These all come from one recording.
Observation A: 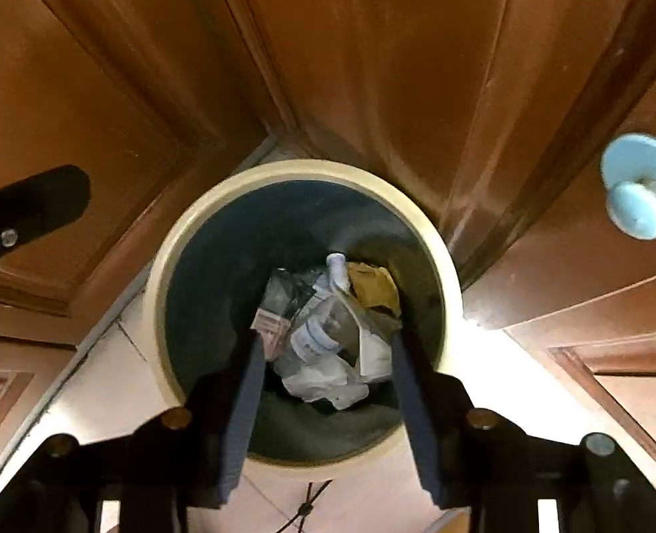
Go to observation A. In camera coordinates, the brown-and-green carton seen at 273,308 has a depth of 472 millimetres.
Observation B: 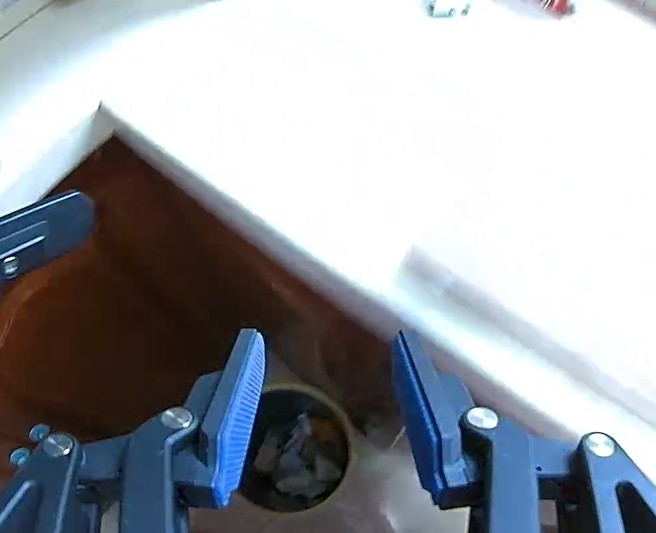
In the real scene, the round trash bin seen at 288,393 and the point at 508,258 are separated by 611 millimetres, point to point.
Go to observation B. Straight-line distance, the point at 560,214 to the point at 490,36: 199 millimetres.
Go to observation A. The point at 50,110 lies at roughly 259 millimetres from the camera.
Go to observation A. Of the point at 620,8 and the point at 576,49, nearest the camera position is the point at 620,8.
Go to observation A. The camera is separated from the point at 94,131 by 312 millimetres.
